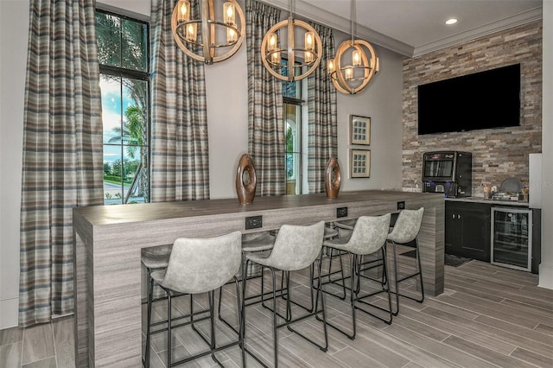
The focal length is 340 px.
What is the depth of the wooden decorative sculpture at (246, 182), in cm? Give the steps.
Opposite edges: (246, 153), (246, 204)
Real size ≈ 38.6 cm
Apparent size = 204 - 153 = 51 px
Depth = focal length × real size / apparent size = 340 × 38.6 / 51 = 257.3 cm
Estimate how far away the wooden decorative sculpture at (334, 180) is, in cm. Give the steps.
Opposite edges: (333, 156), (333, 198)
Real size ≈ 37.7 cm
Apparent size = 198 - 156 = 42 px
Depth = focal length × real size / apparent size = 340 × 37.7 / 42 = 305.2 cm
